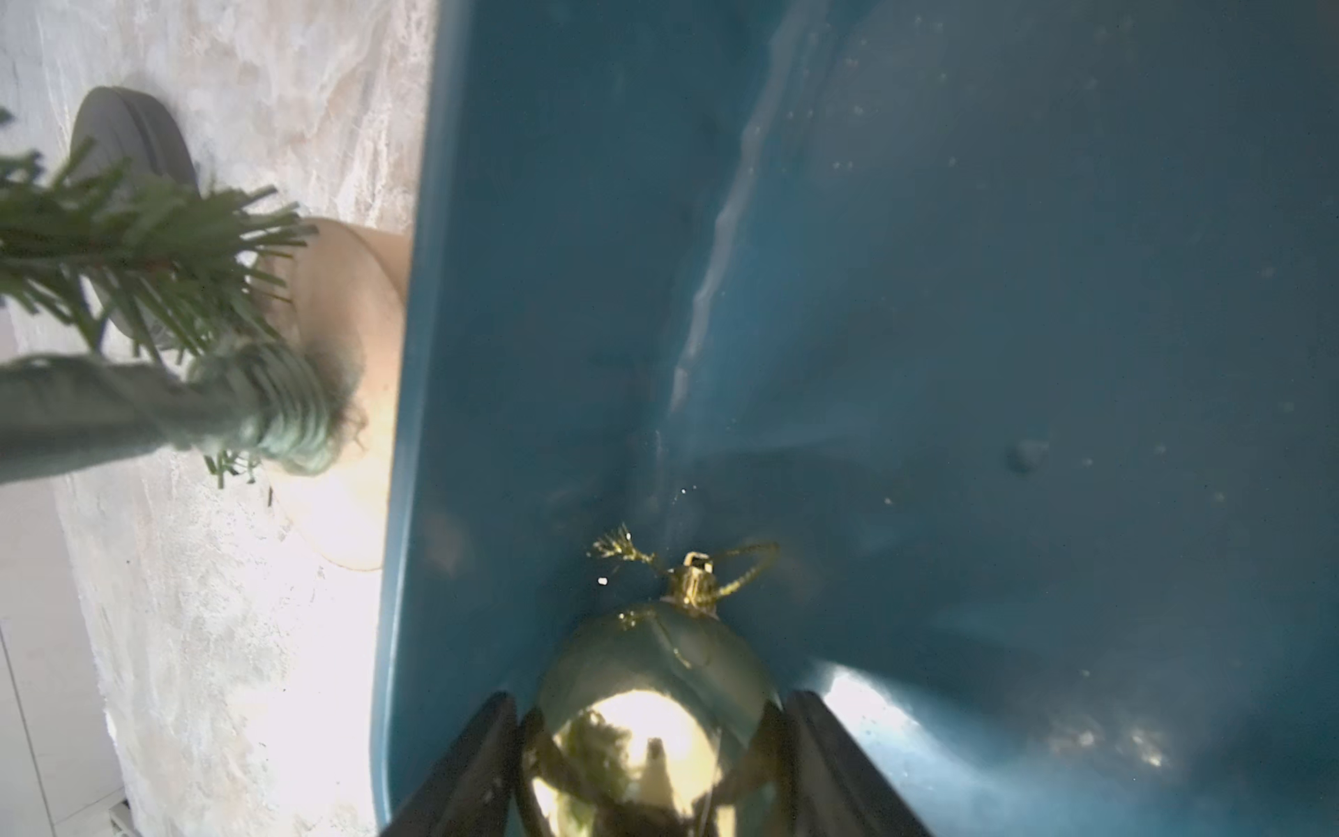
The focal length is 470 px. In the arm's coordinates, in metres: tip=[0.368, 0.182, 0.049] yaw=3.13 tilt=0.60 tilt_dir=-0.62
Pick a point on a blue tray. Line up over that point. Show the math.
Blue tray: pixel (942, 290)
Spot straight below the gripper: (653, 709)
Error right in the picture ≈ 0.046 m
Error up in the picture ≈ 0.078 m
Picture right, in the arm's axes = (cos(yaw), sin(yaw)) = (cos(3.13), sin(3.13)) = (-1.000, 0.012)
Picture up, in the arm's axes = (-sin(yaw), cos(yaw)) = (-0.012, -1.000)
Move = error right × picture right + error up × picture up = 0.046 × (-1.000, 0.012) + 0.078 × (-0.012, -1.000) = (-0.047, -0.077) m
Goal = tip + move = (0.368, 0.182) + (-0.047, -0.077) = (0.321, 0.105) m
Distance to move = √((-0.047)² + (-0.077)²) = 0.090 m
Lined up to begin with (within 0.02 m)? 0.090 ≥ 0.02, so no
